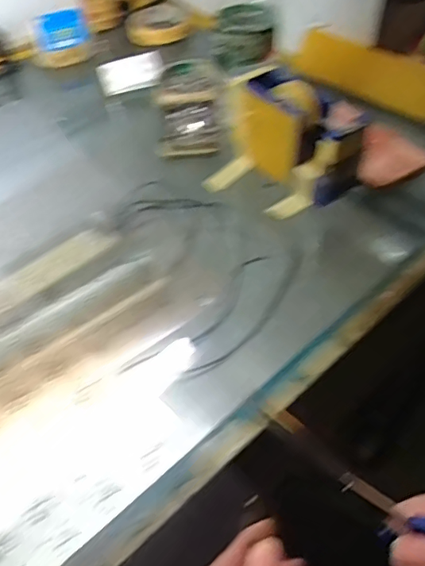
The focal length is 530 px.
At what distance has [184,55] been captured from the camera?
2.442ft

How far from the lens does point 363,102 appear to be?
61.4cm

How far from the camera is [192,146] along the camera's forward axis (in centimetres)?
54.7

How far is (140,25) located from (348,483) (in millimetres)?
675

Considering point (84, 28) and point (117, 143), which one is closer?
point (84, 28)

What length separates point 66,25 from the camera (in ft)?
2.314

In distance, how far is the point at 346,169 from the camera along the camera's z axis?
1.688ft

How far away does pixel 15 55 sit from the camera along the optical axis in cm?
70.4

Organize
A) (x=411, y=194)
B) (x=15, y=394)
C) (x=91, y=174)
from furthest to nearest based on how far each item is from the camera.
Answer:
1. (x=91, y=174)
2. (x=411, y=194)
3. (x=15, y=394)

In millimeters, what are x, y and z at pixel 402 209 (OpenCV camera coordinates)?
(252, -99, 716)

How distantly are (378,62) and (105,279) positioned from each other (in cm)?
40.3

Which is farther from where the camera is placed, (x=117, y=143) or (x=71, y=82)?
(x=117, y=143)

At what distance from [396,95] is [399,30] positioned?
0.122 metres

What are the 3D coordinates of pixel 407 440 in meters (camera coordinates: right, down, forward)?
(0.179, 0.144, 0.504)

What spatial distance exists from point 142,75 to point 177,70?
0.145ft

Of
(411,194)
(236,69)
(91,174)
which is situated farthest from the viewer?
(91,174)

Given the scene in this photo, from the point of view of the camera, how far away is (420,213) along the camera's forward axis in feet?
2.336

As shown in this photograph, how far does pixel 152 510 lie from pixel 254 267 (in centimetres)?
41.4

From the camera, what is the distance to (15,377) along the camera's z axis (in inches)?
15.10

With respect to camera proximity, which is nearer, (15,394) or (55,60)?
(15,394)

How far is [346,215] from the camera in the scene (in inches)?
29.72

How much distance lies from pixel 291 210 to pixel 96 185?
0.502m

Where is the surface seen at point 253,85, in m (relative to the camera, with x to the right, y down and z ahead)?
(0.038, -0.185, 0.488)
